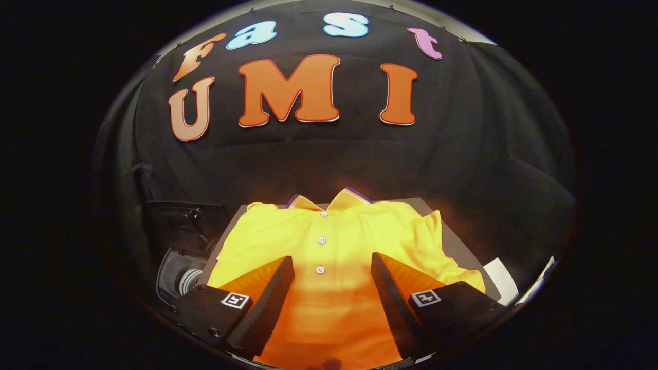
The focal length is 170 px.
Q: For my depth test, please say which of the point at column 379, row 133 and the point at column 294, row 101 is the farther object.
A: The point at column 379, row 133
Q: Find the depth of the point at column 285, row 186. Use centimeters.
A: 67.3 cm
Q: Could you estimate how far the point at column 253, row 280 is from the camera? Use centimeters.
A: 9.5 cm
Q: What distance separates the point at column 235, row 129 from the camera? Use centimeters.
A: 52.3 cm
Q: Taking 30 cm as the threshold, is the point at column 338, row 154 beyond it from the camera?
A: Yes
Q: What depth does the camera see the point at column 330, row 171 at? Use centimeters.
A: 65.4 cm
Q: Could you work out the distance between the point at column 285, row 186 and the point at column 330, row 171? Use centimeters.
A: 19.9 cm
